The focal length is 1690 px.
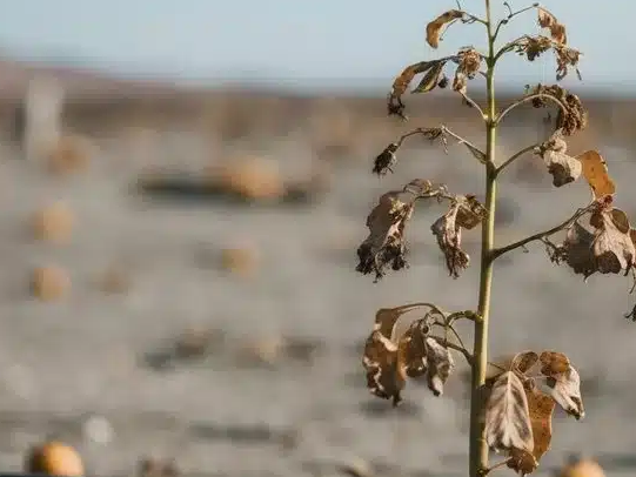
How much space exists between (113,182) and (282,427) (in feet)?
60.0

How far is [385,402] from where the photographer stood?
15.1 m

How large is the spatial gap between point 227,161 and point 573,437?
24.5 meters

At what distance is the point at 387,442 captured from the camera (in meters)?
13.1

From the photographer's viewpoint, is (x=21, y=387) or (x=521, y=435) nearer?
(x=521, y=435)

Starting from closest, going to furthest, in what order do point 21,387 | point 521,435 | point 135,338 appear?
1. point 521,435
2. point 21,387
3. point 135,338

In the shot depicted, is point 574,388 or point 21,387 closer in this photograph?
point 574,388

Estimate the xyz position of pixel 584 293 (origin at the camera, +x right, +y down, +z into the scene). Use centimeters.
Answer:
(348, 71, 2193)

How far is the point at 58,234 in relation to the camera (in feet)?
83.3

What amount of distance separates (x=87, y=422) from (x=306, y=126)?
1961 inches

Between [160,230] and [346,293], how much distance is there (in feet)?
17.3

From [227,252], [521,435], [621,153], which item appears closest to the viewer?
[521,435]

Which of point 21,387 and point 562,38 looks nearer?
point 562,38

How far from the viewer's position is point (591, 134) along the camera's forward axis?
149 ft

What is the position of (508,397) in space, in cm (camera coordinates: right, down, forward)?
(66, 55, 581)

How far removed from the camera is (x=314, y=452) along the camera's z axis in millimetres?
12607

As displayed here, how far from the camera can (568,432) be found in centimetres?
1365

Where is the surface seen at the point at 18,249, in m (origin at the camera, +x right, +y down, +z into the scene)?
(-4.22, 0.17, 24.39)

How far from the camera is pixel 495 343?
18.4 m

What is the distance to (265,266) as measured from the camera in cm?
2364

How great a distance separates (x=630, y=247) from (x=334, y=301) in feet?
50.3

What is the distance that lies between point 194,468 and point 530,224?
14358mm

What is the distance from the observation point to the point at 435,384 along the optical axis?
235 inches
